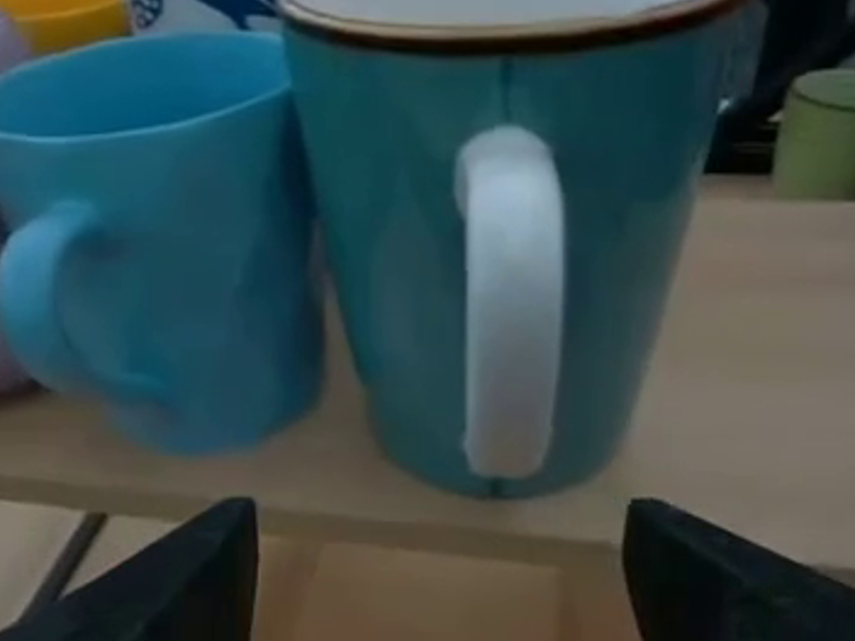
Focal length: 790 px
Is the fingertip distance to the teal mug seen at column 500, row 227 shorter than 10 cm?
yep
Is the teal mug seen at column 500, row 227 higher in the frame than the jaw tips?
yep
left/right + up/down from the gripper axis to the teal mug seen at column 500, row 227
right: 0.8 cm, up: 3.9 cm
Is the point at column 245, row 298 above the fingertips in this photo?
yep
